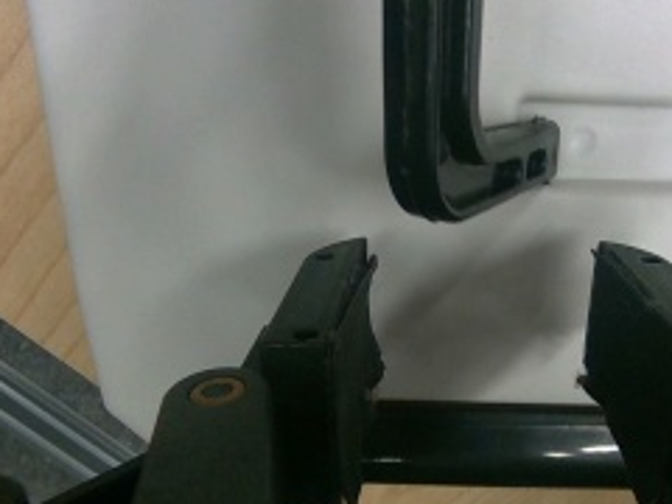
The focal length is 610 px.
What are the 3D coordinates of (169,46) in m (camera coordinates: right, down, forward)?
(-0.028, -0.035, 0.110)

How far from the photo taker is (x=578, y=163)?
0.342ft

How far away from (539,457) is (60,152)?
0.107 m

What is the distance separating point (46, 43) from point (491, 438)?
0.353 feet

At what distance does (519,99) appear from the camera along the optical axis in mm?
100

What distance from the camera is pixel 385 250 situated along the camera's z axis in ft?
0.373

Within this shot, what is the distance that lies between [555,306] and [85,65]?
9.4 cm

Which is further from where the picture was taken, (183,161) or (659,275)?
(183,161)

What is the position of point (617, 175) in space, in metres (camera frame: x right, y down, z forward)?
(0.051, -0.014, 0.104)

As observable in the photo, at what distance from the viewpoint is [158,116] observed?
11.5 cm

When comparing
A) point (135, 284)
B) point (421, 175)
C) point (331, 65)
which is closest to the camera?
point (421, 175)

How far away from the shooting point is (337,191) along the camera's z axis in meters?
0.113

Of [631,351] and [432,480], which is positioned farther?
[432,480]

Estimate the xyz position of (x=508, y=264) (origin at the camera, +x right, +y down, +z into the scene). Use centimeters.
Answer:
(3.2, 0.2, 11.0)

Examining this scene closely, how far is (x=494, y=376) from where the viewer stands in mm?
117

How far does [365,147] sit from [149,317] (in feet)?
0.184

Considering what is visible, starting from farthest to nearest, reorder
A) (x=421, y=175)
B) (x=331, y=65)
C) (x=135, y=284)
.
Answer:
(x=135, y=284), (x=331, y=65), (x=421, y=175)

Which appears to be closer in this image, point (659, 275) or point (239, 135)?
point (659, 275)

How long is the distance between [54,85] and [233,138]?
0.032 meters

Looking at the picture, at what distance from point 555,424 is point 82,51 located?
110 millimetres

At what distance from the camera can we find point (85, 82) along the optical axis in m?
0.114

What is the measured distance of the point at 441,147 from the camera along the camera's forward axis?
68 mm

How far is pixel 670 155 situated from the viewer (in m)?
0.101
